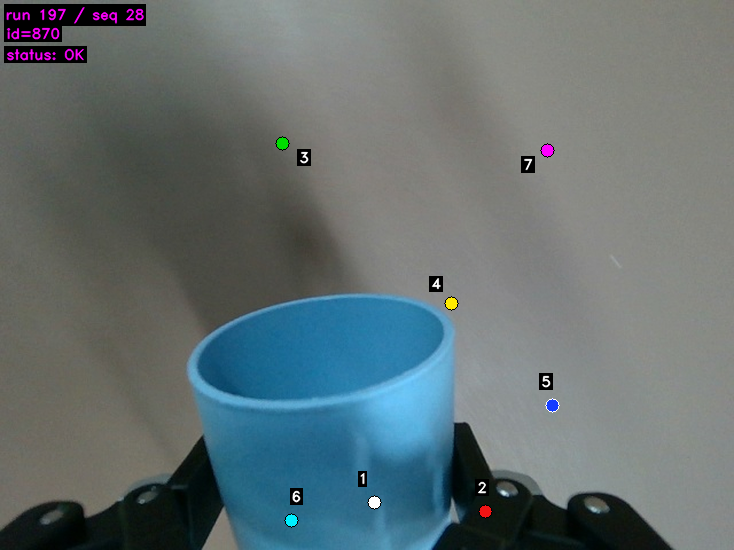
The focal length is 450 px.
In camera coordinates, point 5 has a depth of 11 inches.
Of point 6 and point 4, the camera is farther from point 4.
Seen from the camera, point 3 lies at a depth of 10 inches.
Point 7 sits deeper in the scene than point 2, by 7 inches.
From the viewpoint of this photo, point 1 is 5 inches away.
